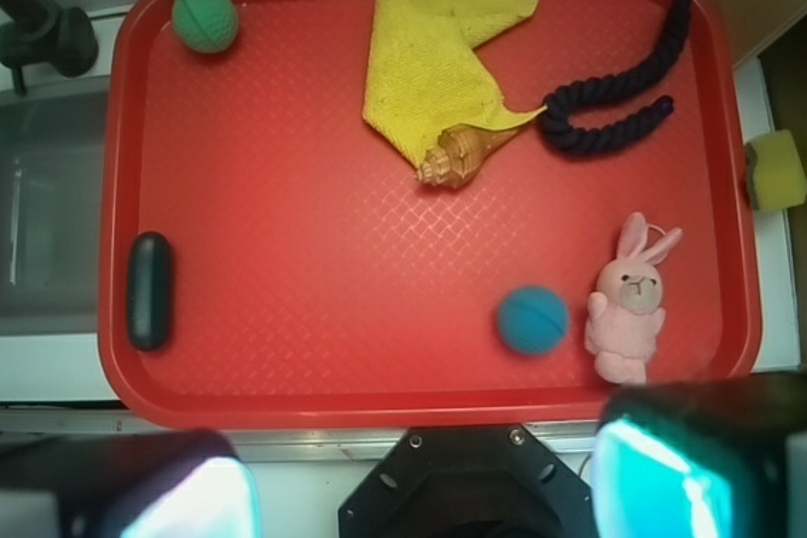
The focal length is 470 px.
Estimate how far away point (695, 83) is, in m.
0.317
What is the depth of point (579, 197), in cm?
31.1
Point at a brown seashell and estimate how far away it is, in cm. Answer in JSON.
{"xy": [461, 157], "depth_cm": 29.7}
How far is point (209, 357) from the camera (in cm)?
30.0
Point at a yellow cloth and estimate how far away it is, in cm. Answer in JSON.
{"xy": [431, 63], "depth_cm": 30.7}
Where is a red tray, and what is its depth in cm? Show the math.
Position in the image: (325, 269)
Opposite edges: (103, 200), (742, 184)
Size in pixels = √((742 - 103)² + (200 - 184)²) = 639 px
True size ≈ 42.0 cm
Depth = focal length × true size / size in pixels = 470 × 42.0 / 639 = 30.9 cm
